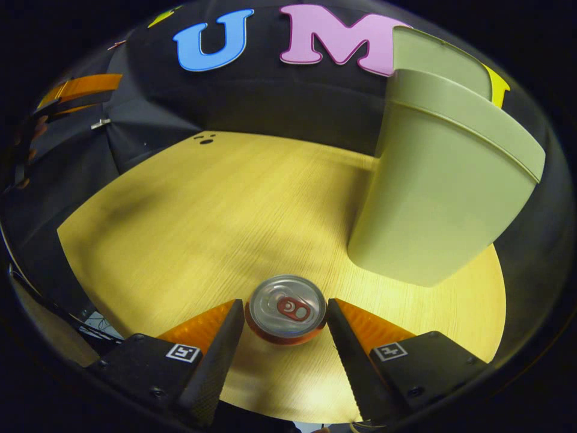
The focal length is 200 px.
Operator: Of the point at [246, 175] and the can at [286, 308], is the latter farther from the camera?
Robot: No.
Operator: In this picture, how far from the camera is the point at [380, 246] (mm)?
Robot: Estimated at 215 mm.
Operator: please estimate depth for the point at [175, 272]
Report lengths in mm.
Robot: Maybe 234 mm.
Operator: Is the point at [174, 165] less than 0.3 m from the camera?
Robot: No.
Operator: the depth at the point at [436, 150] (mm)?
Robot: It's about 113 mm away.
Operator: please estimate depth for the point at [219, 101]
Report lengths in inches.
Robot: The depth is 21.0 in.
